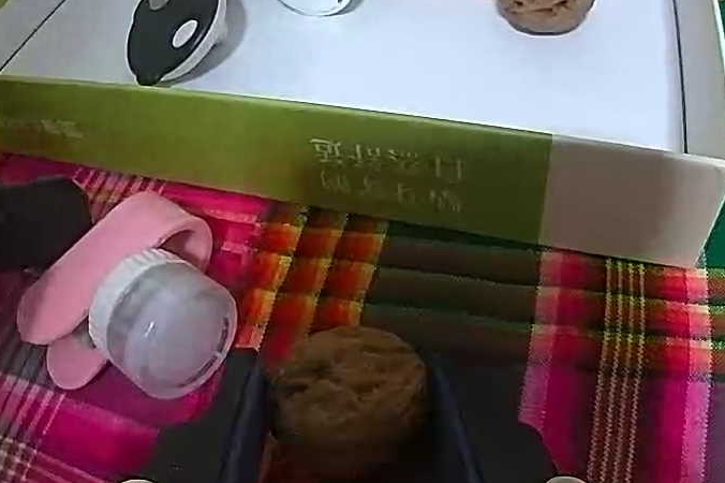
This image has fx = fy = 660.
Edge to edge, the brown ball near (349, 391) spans 2.6 centimetres.
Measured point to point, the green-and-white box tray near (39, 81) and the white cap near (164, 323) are 8.1 centimetres apart.
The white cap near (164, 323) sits 12.0 centimetres from the camera.
